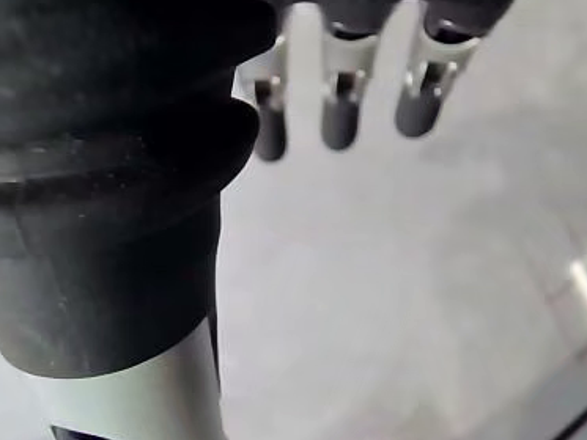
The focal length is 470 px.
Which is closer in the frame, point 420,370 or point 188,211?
point 188,211

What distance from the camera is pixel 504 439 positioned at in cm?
40.1

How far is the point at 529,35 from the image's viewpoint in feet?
1.532

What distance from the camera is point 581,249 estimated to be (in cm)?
45.1

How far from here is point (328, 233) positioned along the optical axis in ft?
1.245

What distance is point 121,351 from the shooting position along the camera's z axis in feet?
0.209

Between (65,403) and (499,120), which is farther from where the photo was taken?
(499,120)

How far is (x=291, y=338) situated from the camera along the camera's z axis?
0.360 metres

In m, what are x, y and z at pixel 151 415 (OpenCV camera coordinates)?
(-0.020, 0.028, 0.071)

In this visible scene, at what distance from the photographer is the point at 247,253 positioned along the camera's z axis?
1.177 ft

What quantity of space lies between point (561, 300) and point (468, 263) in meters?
0.104

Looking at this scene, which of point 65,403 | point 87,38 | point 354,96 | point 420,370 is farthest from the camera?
point 420,370

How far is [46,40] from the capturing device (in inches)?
1.70

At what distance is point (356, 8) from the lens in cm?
11.0

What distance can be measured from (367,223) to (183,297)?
0.334 m

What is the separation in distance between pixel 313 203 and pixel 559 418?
28.9 centimetres

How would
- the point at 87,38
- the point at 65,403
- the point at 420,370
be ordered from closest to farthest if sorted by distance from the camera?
the point at 87,38 → the point at 65,403 → the point at 420,370

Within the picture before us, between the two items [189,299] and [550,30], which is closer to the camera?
[189,299]

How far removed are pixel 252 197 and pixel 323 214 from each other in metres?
0.059

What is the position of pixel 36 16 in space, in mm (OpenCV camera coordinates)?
(-23, -18, 42)

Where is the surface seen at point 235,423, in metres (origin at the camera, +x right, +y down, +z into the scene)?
(-0.040, 0.141, 0.340)

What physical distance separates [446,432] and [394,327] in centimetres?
9.3

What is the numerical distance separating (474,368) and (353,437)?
0.392 feet
